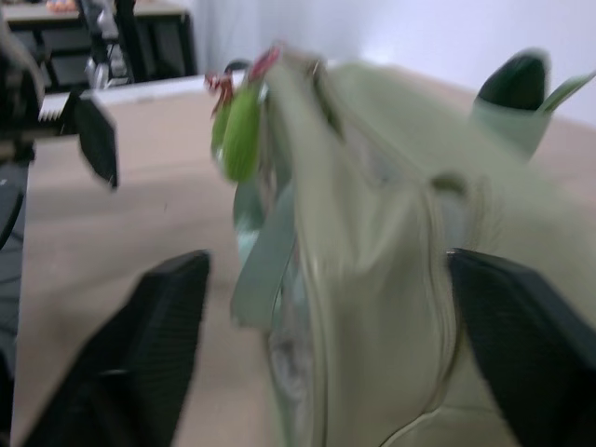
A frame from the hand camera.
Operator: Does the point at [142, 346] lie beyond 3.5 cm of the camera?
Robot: Yep
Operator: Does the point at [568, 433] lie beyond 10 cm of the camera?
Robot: Nope
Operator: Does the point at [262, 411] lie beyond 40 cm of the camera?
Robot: Nope
